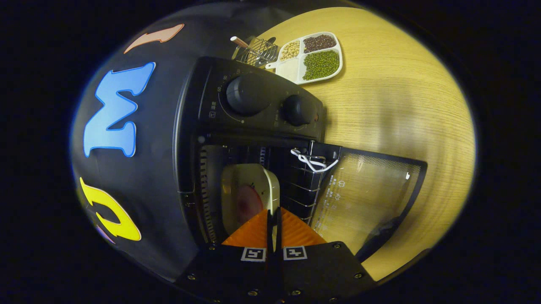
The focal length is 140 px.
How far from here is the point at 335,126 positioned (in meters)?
0.18

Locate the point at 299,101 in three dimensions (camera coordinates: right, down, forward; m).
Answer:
(0.027, -0.059, 0.120)

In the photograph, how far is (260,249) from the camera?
6.3 cm

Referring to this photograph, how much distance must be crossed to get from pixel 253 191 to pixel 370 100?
0.20 meters

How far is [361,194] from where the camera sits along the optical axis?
143 mm

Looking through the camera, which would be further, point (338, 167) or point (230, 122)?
point (338, 167)

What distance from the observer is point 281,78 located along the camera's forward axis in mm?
115

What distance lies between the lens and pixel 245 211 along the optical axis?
149 millimetres

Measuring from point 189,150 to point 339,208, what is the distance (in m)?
0.20

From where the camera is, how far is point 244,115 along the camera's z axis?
95mm

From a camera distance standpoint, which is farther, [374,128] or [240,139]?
[374,128]

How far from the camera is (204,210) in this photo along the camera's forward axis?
9.4cm

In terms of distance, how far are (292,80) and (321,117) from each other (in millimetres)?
111

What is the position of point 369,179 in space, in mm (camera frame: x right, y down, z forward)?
(124, 35, 136)

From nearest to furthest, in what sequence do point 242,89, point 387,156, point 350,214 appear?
point 242,89, point 387,156, point 350,214

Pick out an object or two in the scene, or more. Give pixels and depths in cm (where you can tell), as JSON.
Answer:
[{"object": "cream plate", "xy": [250, 190], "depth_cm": 14.9}, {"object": "wire rack", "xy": [306, 182]}, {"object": "wire basket", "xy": [255, 50]}, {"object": "oven door", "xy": [367, 190], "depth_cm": 13.6}]

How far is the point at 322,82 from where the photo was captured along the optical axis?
0.18 m

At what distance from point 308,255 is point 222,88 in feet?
0.43
